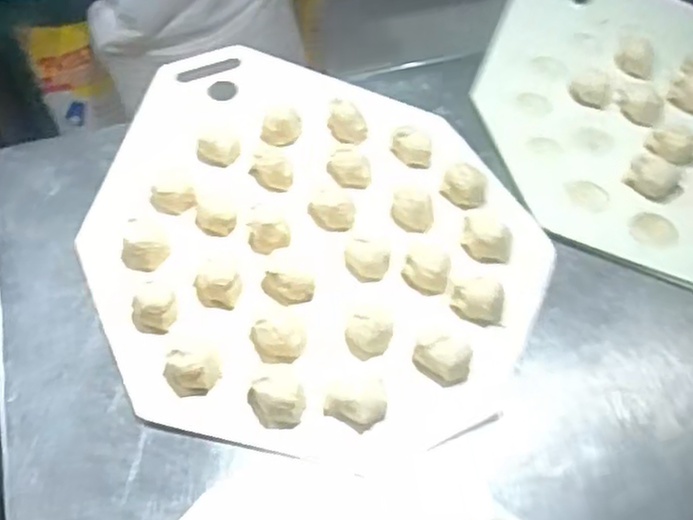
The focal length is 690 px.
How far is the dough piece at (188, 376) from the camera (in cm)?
55.0
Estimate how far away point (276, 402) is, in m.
0.521
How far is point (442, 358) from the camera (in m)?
0.548
